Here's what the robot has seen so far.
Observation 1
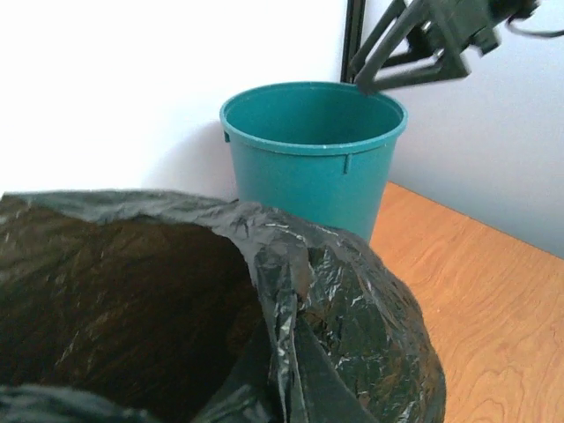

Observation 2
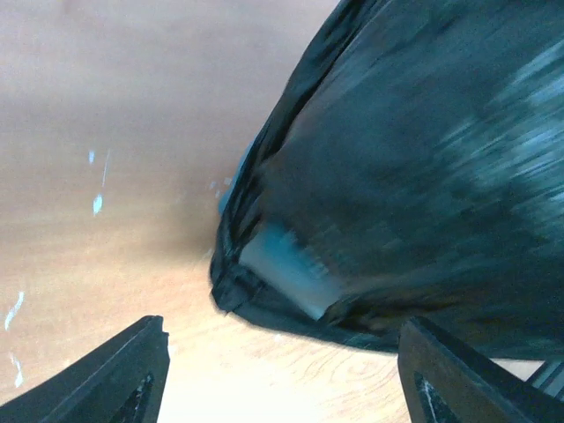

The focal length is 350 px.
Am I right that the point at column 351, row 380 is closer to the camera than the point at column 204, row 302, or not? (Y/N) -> N
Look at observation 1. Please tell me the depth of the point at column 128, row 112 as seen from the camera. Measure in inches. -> 21.6
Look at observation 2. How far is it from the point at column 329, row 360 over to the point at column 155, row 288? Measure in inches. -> 7.1
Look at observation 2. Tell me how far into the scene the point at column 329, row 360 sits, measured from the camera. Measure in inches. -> 13.1
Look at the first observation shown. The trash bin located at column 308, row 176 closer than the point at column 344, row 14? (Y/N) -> Y
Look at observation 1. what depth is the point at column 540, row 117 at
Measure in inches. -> 23.5
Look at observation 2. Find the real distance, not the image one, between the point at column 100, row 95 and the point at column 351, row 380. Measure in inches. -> 13.7
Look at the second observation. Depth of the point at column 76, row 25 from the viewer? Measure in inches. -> 11.5
